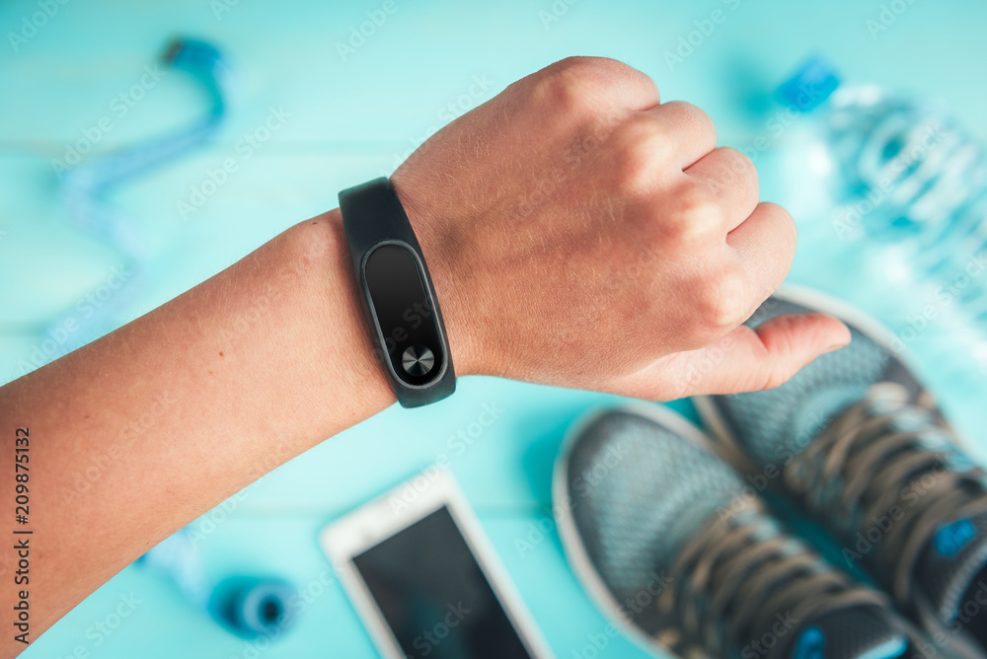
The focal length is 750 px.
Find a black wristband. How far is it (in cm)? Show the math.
Pixel: (397, 293)
Endpoints: (363, 184), (430, 402)
Apparent size = √((430 - 363)² + (402 - 184)²) = 228 px
Actual size ≈ 5.8 cm
Depth = focal length × actual size / apparent size = 750 × 5.8 / 228 = 19.1 cm
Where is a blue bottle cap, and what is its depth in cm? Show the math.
Pixel: (809, 85)
Endpoints: (786, 105), (833, 65)
Apparent size = √((833 - 786)² + (105 - 65)²) = 62 px
Actual size ≈ 2.8 cm
Depth = focal length × actual size / apparent size = 750 × 2.8 / 62 = 33.9 cm
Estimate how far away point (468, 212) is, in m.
0.206
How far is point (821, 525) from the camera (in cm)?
33.6
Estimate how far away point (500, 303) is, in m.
0.207
